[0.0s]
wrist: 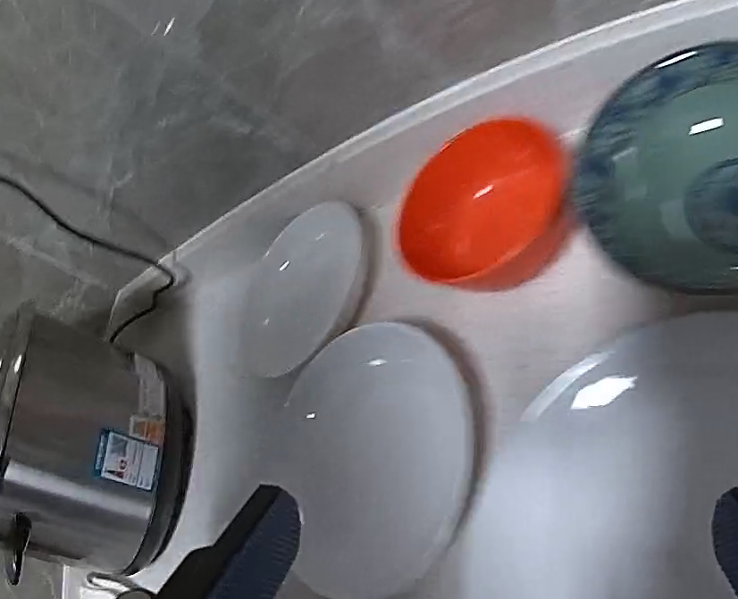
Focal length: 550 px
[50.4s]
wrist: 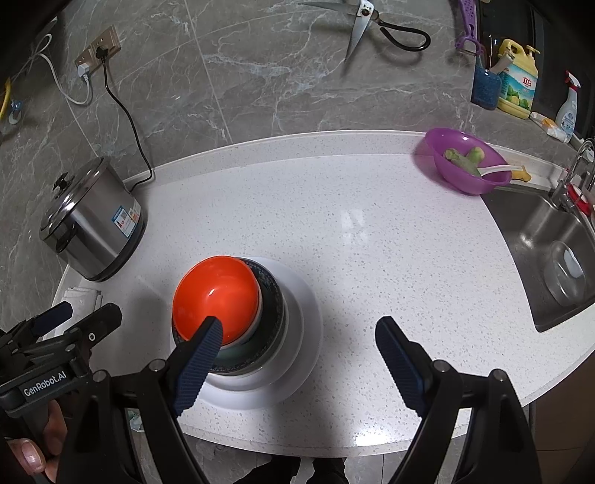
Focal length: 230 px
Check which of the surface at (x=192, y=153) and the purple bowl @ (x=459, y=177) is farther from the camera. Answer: surface at (x=192, y=153)
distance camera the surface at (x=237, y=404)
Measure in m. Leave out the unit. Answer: 0.241
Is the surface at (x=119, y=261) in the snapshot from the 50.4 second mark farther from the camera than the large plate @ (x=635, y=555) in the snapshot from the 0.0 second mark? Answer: Yes.
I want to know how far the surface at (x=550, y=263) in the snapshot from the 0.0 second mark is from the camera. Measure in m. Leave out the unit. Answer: 0.307
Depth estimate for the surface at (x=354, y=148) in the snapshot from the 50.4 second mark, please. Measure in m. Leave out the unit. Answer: 0.498
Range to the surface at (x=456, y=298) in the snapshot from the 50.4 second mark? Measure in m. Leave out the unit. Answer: 0.278
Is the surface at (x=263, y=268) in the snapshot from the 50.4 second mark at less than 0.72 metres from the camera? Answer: Yes.
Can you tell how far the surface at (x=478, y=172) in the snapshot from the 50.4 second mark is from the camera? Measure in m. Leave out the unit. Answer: 0.334
